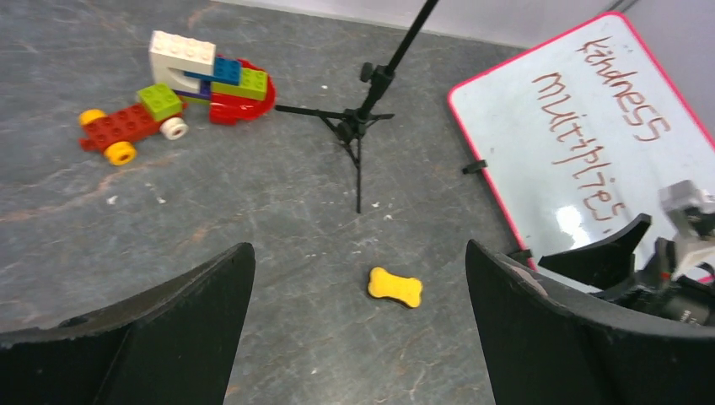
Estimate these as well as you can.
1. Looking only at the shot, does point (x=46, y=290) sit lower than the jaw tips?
yes
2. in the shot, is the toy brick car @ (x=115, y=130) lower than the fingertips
no
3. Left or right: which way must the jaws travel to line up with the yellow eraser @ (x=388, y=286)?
right
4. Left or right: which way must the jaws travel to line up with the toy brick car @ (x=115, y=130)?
left
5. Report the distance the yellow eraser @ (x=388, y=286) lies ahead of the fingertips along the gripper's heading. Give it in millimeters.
128
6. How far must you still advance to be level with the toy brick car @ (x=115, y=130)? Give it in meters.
0.231
